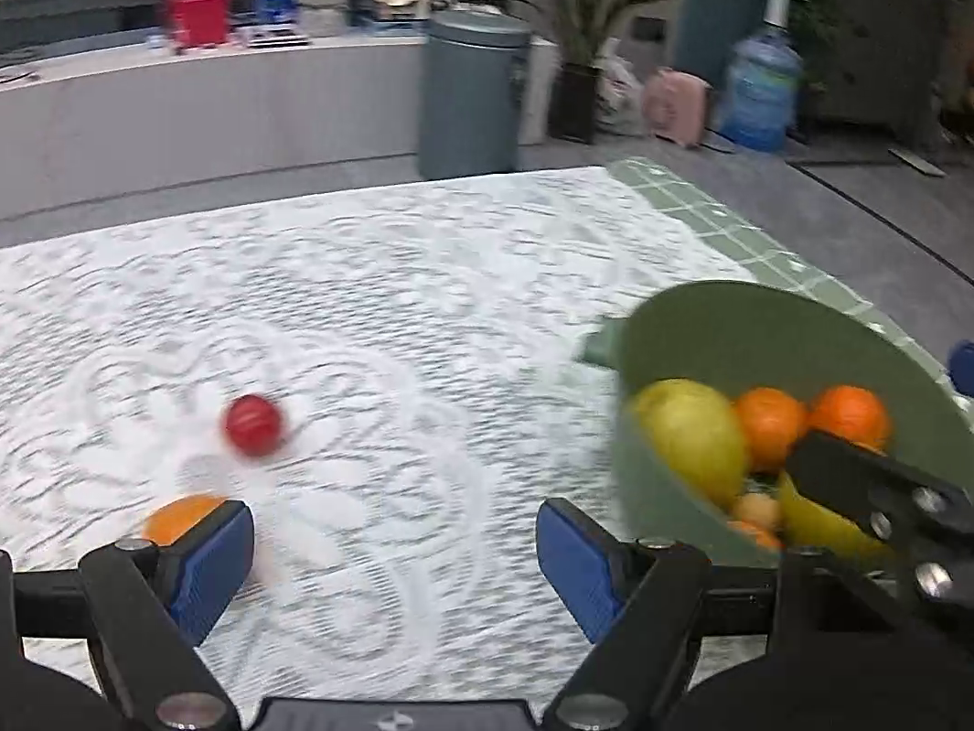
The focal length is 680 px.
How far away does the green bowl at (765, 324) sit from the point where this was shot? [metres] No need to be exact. 0.33 m
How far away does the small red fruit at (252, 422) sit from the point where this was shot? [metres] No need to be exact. 0.31 m
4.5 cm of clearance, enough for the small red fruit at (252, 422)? yes
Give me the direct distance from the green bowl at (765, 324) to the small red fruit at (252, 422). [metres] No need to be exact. 0.27 m
